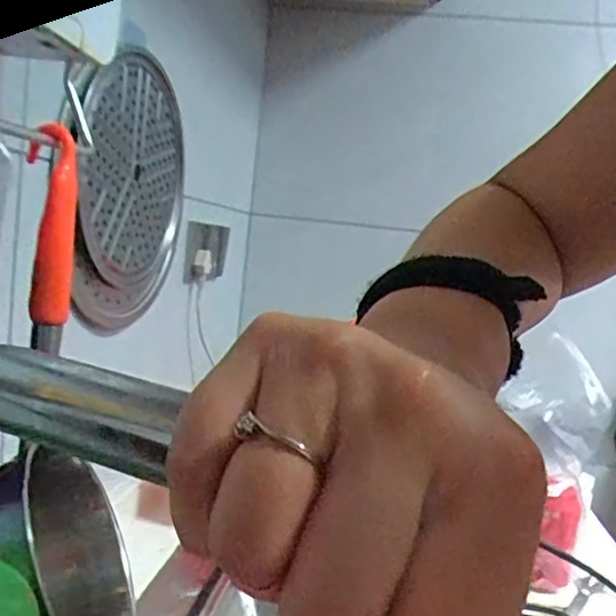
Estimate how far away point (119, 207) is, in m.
0.608
